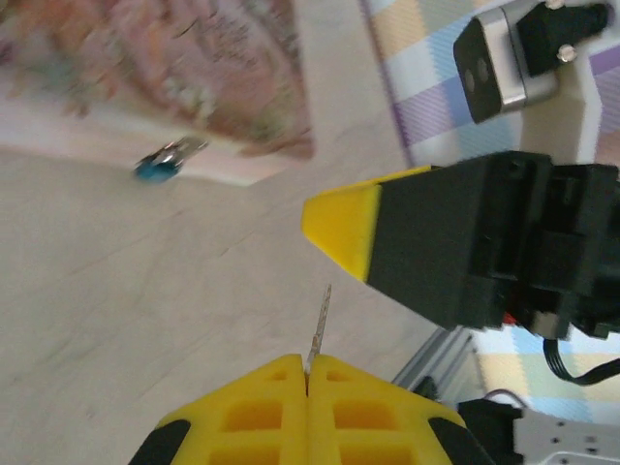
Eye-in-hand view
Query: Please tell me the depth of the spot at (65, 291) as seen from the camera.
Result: Roughly 0.249 meters.
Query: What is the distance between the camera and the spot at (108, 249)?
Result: Roughly 0.276 meters.
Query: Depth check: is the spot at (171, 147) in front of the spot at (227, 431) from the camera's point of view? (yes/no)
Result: No.
